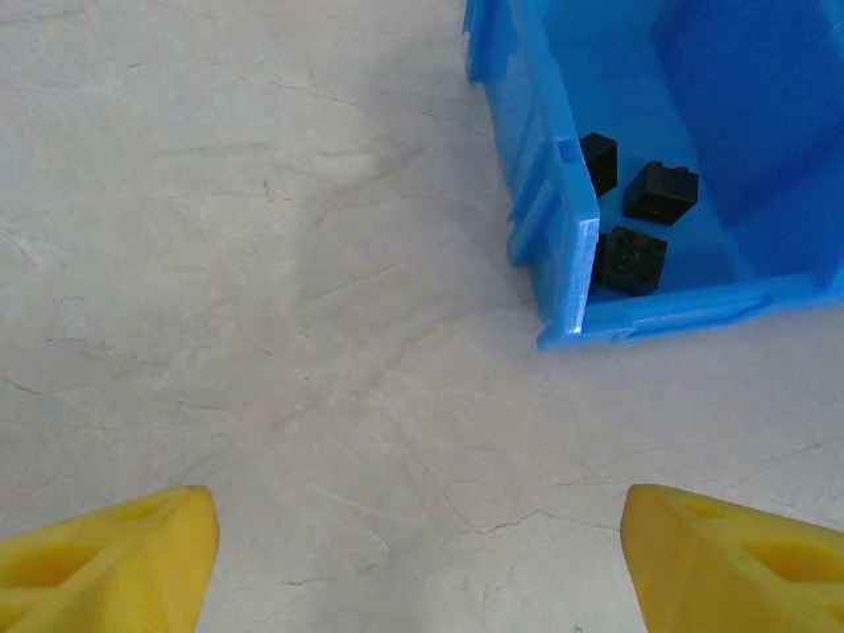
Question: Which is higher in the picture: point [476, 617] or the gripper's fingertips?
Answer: The gripper's fingertips.

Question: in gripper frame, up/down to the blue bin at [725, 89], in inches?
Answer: Up: 2.4 inches.

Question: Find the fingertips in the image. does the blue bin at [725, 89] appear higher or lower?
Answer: Higher.

